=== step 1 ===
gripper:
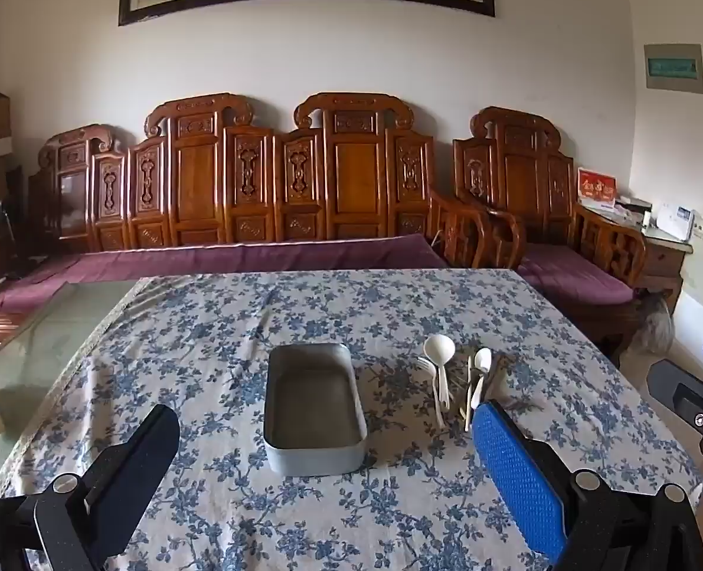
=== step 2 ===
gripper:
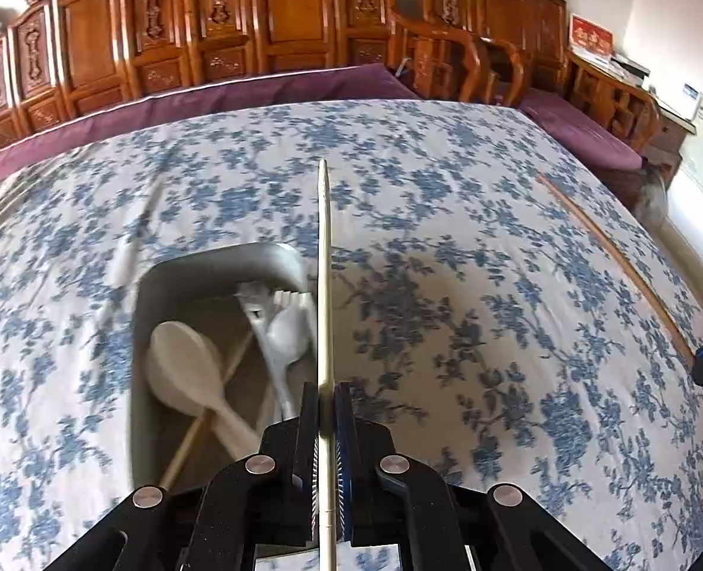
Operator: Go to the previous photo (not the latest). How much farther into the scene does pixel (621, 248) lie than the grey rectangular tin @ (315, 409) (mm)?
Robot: 783
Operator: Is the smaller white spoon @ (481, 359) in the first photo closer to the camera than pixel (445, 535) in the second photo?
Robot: No.
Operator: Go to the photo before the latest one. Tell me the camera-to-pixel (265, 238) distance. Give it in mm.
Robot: 1538
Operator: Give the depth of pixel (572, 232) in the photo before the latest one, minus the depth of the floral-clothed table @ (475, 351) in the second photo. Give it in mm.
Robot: 1331
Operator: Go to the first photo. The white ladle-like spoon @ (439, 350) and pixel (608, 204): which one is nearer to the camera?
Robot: white ladle-like spoon @ (439, 350)
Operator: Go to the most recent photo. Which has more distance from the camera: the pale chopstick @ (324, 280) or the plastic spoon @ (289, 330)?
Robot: plastic spoon
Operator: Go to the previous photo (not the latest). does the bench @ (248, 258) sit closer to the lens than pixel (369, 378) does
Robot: No.
